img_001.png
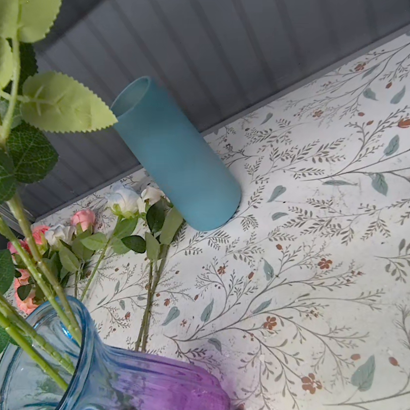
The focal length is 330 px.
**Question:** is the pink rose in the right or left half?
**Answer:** Left

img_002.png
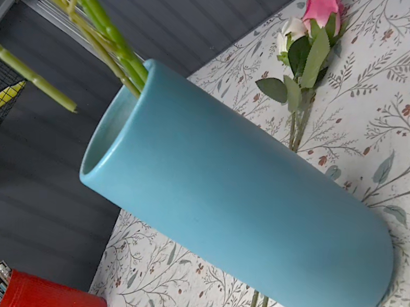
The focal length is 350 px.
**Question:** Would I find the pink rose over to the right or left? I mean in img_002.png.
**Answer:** Right

